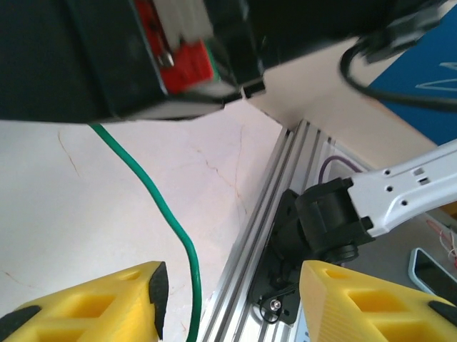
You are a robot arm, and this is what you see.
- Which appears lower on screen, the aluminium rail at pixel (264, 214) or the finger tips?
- the finger tips
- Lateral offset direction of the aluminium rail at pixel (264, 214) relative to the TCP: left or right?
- right
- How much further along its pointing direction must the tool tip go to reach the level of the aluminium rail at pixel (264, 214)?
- 293 millimeters
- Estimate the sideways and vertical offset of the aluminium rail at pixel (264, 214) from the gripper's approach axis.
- right 51 millimeters, down 177 millimeters
